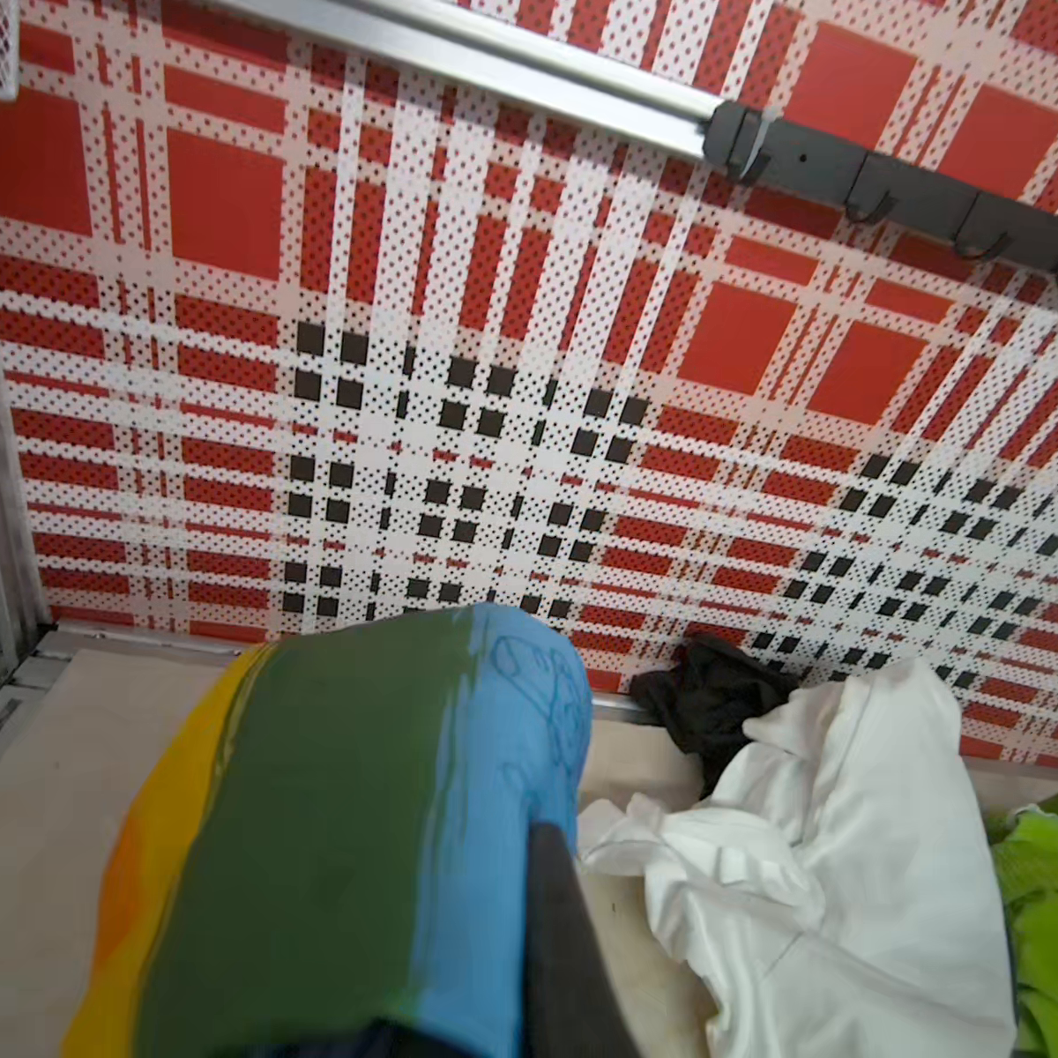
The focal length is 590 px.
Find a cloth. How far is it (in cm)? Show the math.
Pixel: (823, 897)
Edges: (650, 924), (989, 853)
Apparent size = sqrt((989 - 650)^2 + (924 - 853)^2) = 346 px
Real size: about 23.7 cm
Depth = focal length * real size / apparent size = 590 * 23.7 / 346 = 40.4 cm
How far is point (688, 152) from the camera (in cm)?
34.9
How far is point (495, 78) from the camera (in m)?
0.33
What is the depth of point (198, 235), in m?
0.39
